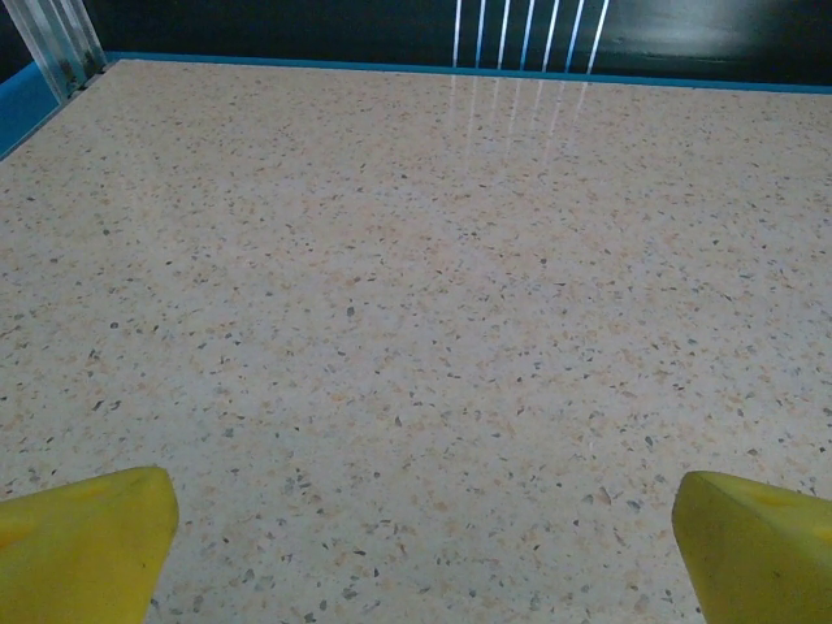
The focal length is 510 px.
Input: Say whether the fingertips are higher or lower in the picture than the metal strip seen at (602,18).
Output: The fingertips are lower in the picture.
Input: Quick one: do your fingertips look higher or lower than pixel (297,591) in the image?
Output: The fingertips are higher in the image.
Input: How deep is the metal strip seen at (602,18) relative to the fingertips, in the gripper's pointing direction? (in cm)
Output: 38.3 cm ahead.
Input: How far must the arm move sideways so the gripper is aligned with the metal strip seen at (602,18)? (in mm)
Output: About 136 mm right.
